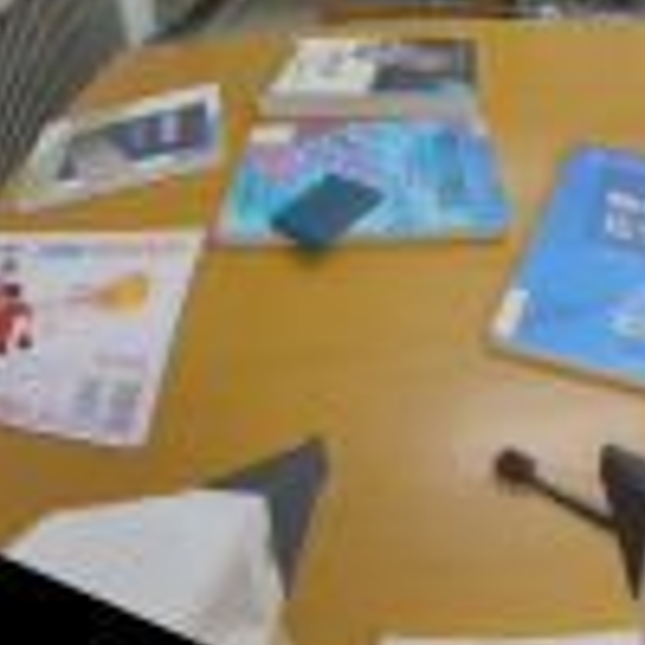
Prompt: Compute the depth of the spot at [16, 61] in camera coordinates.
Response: ~1478 mm

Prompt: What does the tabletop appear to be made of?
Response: The tabletop appears to be made of wood.

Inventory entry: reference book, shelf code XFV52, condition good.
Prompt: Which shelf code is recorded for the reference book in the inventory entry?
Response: XFV52

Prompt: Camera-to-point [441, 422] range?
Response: ~353 mm

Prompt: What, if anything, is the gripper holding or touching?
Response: The gripper does not appear to be holding anything.

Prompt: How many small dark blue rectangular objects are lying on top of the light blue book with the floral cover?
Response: One

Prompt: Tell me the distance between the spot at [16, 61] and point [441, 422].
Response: ~1777 mm

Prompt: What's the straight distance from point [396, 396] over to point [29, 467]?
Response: ~276 mm

